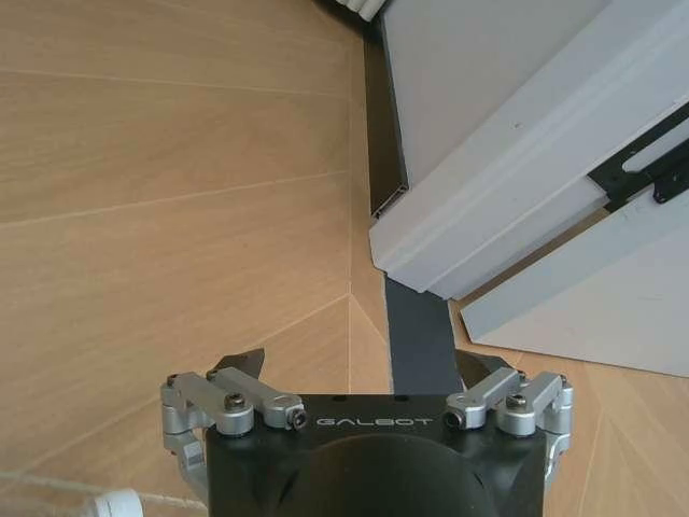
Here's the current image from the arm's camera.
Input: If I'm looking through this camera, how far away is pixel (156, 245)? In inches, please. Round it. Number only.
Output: 18
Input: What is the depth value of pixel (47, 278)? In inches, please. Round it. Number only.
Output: 15
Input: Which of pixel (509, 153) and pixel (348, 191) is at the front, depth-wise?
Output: pixel (509, 153)
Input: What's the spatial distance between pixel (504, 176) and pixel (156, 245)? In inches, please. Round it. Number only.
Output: 16
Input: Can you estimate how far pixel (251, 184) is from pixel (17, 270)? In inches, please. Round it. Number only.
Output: 12
